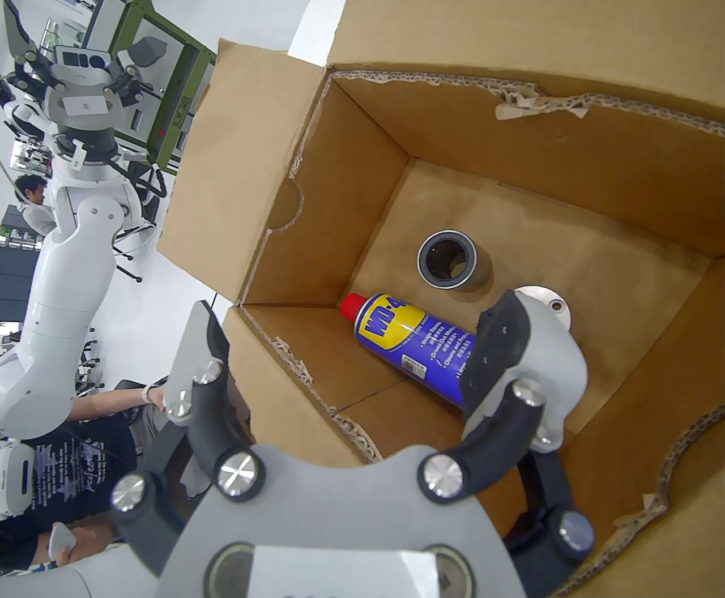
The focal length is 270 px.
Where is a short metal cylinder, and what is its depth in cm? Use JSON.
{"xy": [451, 261], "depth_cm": 27.8}
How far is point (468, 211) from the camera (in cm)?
28.7
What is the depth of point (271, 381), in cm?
22.5
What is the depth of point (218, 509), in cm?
5.1
